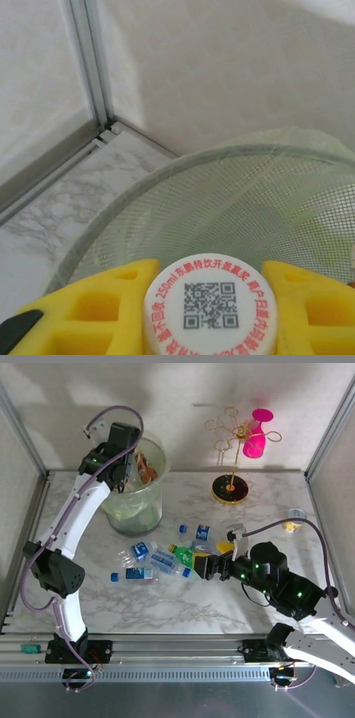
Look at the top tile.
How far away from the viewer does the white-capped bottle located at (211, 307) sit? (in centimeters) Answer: Approximately 6.6 centimeters
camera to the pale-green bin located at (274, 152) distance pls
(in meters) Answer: Approximately 0.216 meters
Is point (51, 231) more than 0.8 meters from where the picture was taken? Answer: No
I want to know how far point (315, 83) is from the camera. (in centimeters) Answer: Approximately 32.5 centimeters
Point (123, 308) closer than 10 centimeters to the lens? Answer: Yes
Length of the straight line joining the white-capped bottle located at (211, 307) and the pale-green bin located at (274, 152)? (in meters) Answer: Approximately 0.168 meters
